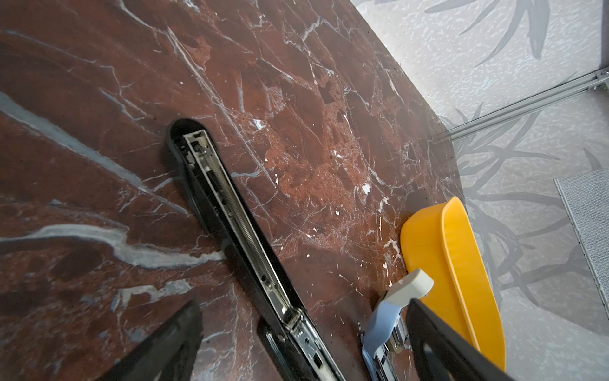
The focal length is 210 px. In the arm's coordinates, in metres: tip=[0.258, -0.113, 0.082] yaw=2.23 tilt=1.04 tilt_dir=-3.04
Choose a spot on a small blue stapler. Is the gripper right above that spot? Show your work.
Small blue stapler: pixel (382, 323)
Spot straight below the gripper: (228, 299)
Offset right in the picture ≈ 0.119 m
Offset up in the picture ≈ -0.023 m
Picture right, in the arm's axes = (cos(yaw), sin(yaw)) = (cos(2.23), sin(2.23)) = (-0.612, 0.790)
Picture up, in the arm's axes = (-sin(yaw), cos(yaw)) = (-0.790, -0.612)
Move = offset right * picture right + offset up * picture up = 0.119 * (-0.612, 0.790) + (-0.023) * (-0.790, -0.612) = (-0.055, 0.108) m
Target = tip + move = (0.258, -0.113) + (-0.055, 0.108) = (0.203, -0.005) m
Distance to move = sqrt((-0.055)^2 + 0.108^2) = 0.121 m
Lined up (within 0.02 m)? 0.121 >= 0.02, so no
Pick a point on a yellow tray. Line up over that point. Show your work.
Yellow tray: pixel (461, 264)
Spot straight below the gripper: (228, 299)
Offset right in the picture ≈ 0.418 m
Offset up in the picture ≈ 0.027 m
Picture right, in the arm's axes = (cos(yaw), sin(yaw)) = (cos(2.23), sin(2.23)) = (-0.612, 0.790)
Picture up, in the arm's axes = (-sin(yaw), cos(yaw)) = (-0.790, -0.612)
Move = offset right * picture right + offset up * picture up = 0.418 * (-0.612, 0.790) + 0.027 * (-0.790, -0.612) = (-0.277, 0.314) m
Target = tip + move = (0.258, -0.113) + (-0.277, 0.314) = (-0.019, 0.201) m
Distance to move = sqrt((-0.277)^2 + 0.314^2) = 0.419 m
Lined up before moving (within 0.02 m)? 0.419 >= 0.02, so no
